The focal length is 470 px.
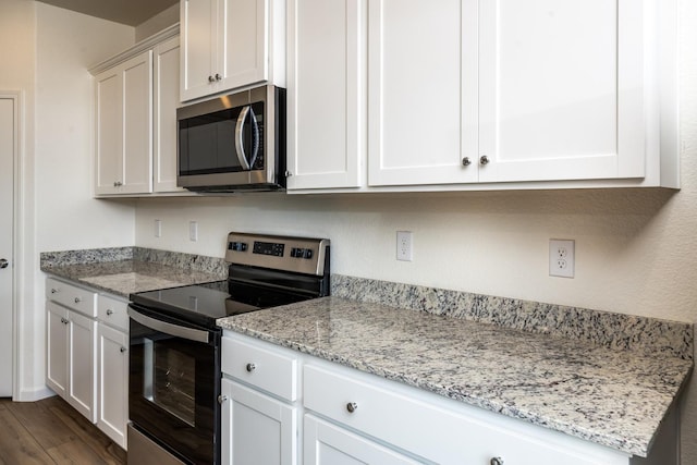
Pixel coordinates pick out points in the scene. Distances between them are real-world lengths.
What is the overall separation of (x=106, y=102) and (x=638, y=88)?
3.09 metres

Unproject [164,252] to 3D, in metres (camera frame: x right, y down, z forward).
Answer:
(-1.25, 0.13, 3.18)

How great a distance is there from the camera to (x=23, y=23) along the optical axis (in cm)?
301

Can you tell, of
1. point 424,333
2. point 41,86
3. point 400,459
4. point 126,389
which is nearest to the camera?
point 400,459

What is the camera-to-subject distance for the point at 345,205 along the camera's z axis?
2.06m

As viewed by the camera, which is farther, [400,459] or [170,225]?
[170,225]

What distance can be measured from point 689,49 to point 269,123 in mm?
1323

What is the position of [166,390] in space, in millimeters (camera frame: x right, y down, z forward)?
(-764, 661, 1954)

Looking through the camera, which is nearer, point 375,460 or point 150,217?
point 375,460

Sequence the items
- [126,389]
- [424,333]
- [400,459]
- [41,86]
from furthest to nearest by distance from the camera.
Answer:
[41,86], [126,389], [424,333], [400,459]

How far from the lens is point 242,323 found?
62.8 inches

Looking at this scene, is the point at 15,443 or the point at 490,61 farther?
the point at 15,443

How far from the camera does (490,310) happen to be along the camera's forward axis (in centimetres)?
160

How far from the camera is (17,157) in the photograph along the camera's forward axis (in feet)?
9.89

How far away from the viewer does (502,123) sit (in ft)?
4.03

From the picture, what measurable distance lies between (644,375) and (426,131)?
85 cm

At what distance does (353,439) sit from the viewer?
1.24 meters

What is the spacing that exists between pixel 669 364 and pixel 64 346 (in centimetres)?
302

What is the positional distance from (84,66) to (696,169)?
3511 millimetres

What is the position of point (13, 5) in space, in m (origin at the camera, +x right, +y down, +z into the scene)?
(-2.15, -1.45, 2.99)

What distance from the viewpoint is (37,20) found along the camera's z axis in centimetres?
301

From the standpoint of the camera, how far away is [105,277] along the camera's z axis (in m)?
2.64

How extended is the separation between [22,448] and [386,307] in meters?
2.17
